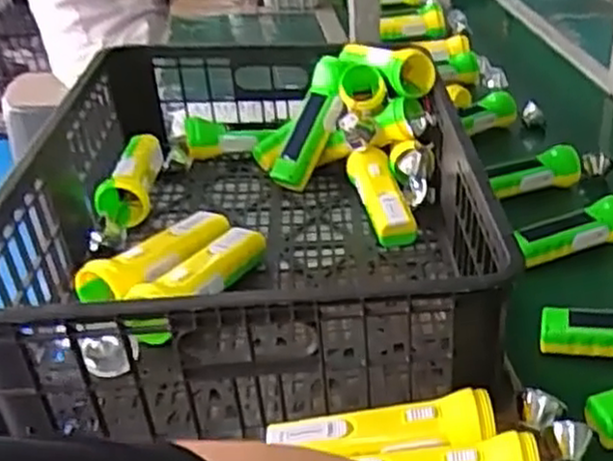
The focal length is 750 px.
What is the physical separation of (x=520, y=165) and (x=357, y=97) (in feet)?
0.663

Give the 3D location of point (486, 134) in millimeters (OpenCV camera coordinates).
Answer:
(247, -132, 1019)

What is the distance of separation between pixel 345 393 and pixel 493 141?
54.9 centimetres

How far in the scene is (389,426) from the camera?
1.681 feet

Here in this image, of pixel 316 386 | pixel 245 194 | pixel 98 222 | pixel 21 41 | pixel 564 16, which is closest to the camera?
pixel 316 386

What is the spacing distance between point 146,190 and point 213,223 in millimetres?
99

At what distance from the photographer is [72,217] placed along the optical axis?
74.1cm

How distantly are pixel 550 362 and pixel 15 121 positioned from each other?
1150 mm

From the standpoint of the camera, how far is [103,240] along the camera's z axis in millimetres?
748

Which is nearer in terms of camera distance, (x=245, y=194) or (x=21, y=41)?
(x=245, y=194)

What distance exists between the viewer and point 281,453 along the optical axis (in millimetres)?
322

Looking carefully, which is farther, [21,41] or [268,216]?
[21,41]

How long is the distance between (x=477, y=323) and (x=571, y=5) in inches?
39.87

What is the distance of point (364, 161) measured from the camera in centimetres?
82.1

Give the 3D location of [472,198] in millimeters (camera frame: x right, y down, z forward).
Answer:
(141, -28, 625)

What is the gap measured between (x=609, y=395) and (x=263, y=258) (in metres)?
0.349

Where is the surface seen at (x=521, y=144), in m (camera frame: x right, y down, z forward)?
(0.301, -0.122, 1.028)

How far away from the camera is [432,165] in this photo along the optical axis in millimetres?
813

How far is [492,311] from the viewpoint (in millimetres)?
495

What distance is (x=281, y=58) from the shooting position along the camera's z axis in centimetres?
86.6

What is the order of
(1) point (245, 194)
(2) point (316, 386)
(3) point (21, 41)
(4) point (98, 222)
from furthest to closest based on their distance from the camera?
(3) point (21, 41) > (1) point (245, 194) > (4) point (98, 222) > (2) point (316, 386)

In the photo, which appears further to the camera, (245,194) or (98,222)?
(245,194)

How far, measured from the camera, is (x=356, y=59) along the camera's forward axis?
815 mm
